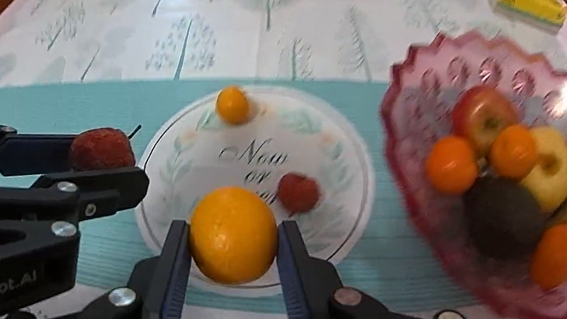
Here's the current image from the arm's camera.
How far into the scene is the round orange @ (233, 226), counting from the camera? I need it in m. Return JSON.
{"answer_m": 0.108}

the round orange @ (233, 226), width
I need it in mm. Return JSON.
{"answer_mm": 28}

